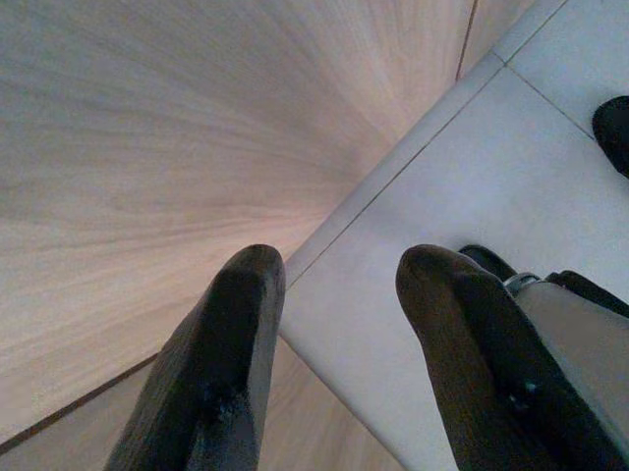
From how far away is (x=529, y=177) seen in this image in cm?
61.4

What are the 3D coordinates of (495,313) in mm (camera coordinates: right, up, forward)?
(30, -13, 66)

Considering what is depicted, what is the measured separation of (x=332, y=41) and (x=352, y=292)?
1.815 feet

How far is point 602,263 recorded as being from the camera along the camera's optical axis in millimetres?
598

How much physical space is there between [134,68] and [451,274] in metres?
0.10

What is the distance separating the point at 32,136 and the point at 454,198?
2.026ft

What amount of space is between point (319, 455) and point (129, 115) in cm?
57.5

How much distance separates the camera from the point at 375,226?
682 millimetres

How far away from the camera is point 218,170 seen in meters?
0.20

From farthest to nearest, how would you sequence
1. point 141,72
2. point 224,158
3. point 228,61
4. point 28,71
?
point 224,158
point 228,61
point 141,72
point 28,71

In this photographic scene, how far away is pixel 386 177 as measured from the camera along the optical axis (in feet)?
2.19

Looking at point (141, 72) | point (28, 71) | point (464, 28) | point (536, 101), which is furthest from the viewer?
point (536, 101)

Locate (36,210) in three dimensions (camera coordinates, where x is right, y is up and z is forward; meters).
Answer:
(-0.088, 0.008, 0.125)

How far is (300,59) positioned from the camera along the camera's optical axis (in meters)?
0.18

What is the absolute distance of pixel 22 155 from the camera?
106 mm

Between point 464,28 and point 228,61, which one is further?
point 464,28

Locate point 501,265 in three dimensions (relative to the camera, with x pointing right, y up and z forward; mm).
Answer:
(283, -47, 612)

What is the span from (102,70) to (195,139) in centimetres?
5.8

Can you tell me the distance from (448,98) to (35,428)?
0.65 meters

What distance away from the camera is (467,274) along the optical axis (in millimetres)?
77

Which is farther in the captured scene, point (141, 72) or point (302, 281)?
point (302, 281)

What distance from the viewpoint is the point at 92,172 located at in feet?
0.43

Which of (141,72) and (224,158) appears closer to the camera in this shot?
(141,72)
